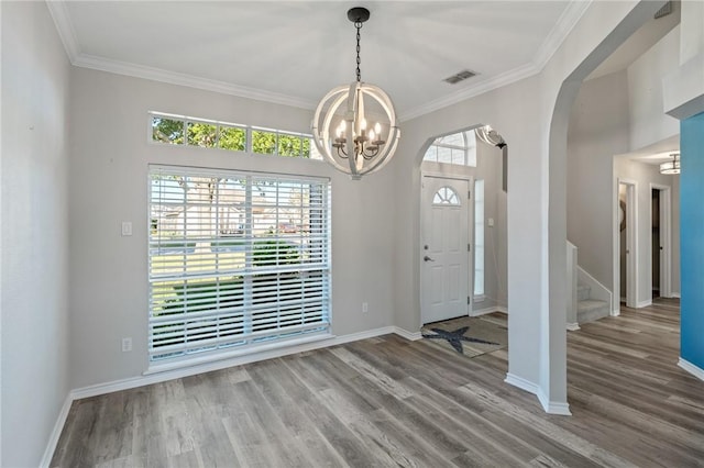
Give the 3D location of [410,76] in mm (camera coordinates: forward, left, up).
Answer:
(3250, -566, 1518)

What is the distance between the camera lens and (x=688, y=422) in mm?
2463

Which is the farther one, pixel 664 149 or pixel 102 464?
pixel 664 149

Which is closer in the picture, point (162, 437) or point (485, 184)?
point (162, 437)

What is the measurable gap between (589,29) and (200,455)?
3.56 metres

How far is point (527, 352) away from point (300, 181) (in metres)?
2.85

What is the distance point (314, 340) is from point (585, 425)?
8.54 ft

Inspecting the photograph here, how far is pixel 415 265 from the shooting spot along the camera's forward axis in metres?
4.31

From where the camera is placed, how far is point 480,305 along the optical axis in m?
5.44

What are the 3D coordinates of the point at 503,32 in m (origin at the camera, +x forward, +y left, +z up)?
(2.48, -1.11, 1.48)

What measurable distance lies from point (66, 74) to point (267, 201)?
190 centimetres

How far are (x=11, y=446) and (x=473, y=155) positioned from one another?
5556 mm

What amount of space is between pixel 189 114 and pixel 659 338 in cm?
606

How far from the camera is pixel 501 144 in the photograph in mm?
5371

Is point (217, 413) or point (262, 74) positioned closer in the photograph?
point (217, 413)

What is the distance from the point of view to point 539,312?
9.48ft

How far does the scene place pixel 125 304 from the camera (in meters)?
2.99

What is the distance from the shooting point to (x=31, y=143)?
1.80 m

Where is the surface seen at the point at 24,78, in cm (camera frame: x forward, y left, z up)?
(169, 164, 78)

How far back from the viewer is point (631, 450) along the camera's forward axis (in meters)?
2.14

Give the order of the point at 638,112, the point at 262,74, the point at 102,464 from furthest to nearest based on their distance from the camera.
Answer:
the point at 638,112, the point at 262,74, the point at 102,464

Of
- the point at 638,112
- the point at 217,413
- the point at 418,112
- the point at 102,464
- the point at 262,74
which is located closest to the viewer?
the point at 102,464

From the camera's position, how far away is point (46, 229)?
2.12 metres
